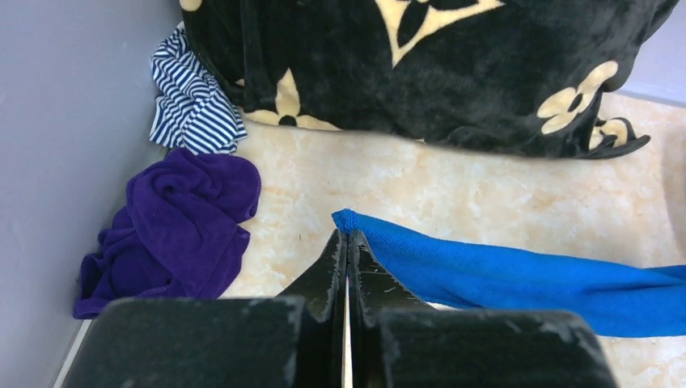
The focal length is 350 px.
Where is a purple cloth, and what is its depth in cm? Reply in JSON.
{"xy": [174, 227], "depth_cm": 42.1}
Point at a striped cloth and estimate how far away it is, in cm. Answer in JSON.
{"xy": [194, 106], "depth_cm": 46.8}
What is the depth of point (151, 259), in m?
0.428
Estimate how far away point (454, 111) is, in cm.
46.3
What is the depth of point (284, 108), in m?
0.511
